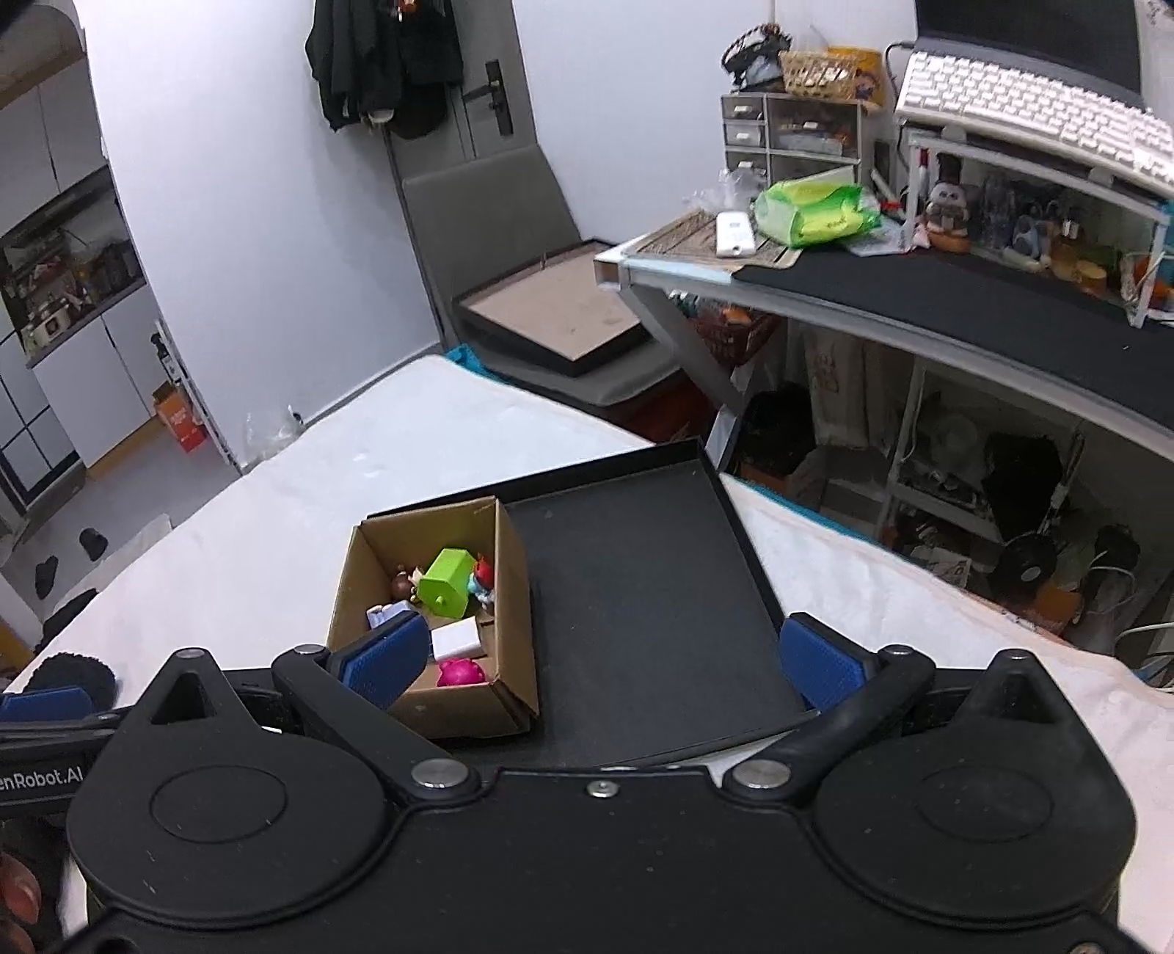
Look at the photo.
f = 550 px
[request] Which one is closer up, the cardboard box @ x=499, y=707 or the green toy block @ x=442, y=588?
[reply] the cardboard box
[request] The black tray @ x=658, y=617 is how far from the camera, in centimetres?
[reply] 46.3 centimetres
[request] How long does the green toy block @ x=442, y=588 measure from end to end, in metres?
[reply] 0.061 metres
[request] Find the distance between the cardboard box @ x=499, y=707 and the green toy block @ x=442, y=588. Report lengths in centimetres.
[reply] 14.0 centimetres
